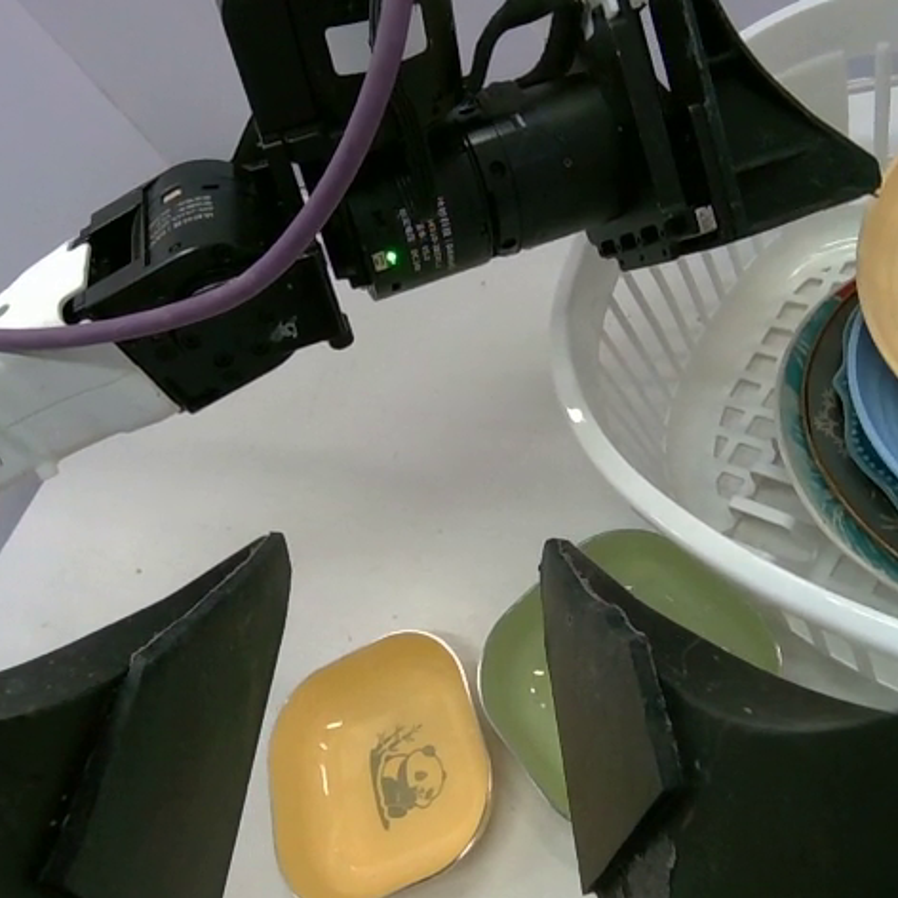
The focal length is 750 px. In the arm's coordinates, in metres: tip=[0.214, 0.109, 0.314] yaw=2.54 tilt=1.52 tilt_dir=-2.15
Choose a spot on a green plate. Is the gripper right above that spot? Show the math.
Green plate: pixel (642, 560)
Where the gripper would land: (722, 821)
Offset right in the image ≈ -0.015 m
Offset up in the image ≈ 0.138 m
Image right, in the arm's axes = (cos(yaw), sin(yaw)) = (cos(2.54), sin(2.54)) = (-0.824, 0.566)
Image up, in the arm's axes = (-sin(yaw), cos(yaw)) = (-0.566, -0.824)
Move = offset right × image right + offset up × image up = -0.015 × (-0.824, 0.566) + 0.138 × (-0.566, -0.824) = (-0.066, -0.122) m
Goal = tip + move = (0.214, 0.109) + (-0.066, -0.122) = (0.148, -0.013) m
Length of the move = √((-0.066)² + (-0.122)²) = 0.139 m
Lined up (within 0.02 m)? 0.139 ≥ 0.02, so no
